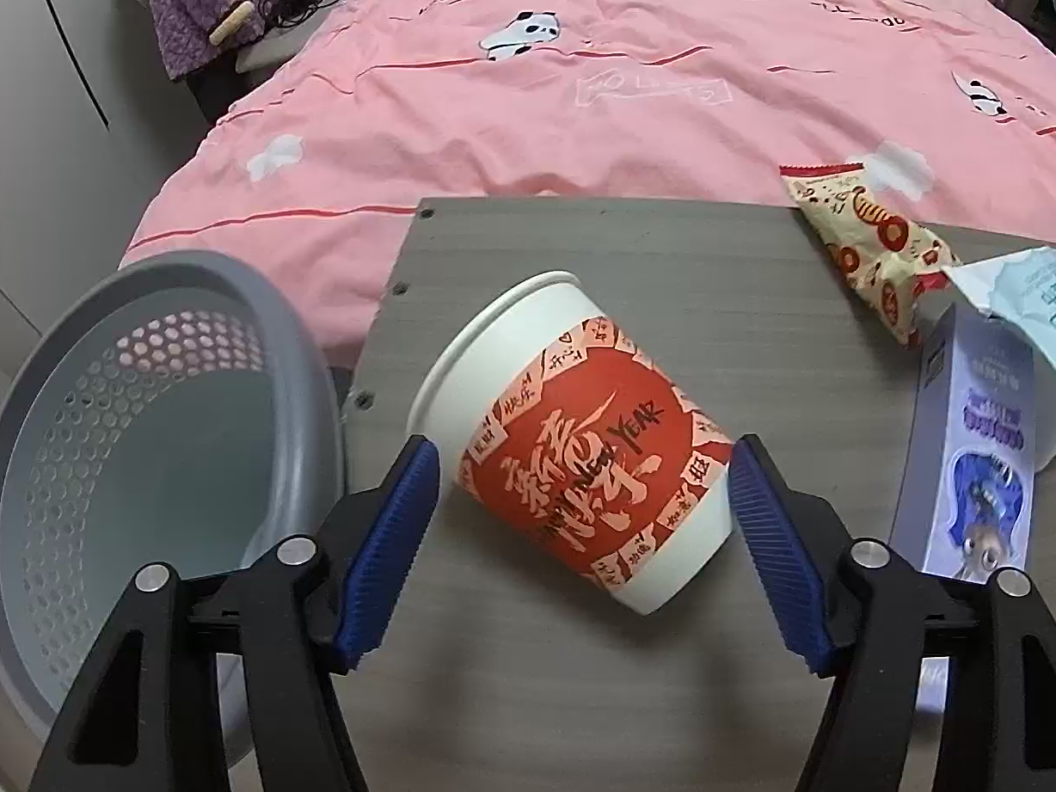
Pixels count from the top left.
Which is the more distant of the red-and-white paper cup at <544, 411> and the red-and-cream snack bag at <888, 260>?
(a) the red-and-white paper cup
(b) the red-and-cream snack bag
(b)
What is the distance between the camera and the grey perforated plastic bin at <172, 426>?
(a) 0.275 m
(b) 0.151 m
(a)
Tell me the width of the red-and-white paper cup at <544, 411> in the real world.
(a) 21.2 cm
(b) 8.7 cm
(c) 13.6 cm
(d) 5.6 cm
(d)
